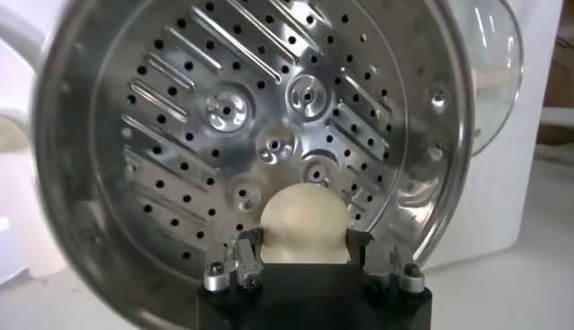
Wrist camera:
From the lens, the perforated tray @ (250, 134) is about 25.2 cm away.
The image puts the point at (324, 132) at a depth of 27.4 cm.
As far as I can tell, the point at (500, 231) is 61.5 cm from the camera.
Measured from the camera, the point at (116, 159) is 21.8 cm away.
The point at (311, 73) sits 25.7 cm from the camera.
